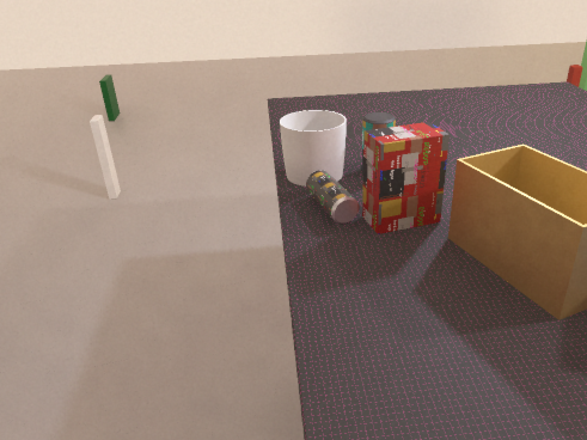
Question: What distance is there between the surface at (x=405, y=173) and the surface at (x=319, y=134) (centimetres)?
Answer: 22.5 centimeters

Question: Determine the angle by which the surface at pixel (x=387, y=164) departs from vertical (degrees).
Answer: 0 deg

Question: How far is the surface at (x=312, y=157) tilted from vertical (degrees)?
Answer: 3 deg

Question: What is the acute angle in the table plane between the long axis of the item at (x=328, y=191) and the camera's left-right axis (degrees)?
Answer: 71 deg

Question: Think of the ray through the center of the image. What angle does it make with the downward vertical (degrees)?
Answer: 61 deg

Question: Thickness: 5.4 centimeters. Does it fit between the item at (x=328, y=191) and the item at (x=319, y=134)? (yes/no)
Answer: No

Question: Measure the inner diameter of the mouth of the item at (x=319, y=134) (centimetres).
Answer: 12.9 centimeters

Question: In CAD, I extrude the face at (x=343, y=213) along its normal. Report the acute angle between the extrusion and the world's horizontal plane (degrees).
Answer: 0 deg

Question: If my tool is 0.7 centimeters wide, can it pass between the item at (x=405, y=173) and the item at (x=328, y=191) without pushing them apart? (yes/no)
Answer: Yes

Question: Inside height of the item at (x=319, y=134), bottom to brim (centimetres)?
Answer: 11.7 centimeters

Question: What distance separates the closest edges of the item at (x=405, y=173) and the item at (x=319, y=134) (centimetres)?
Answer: 14.4 centimeters

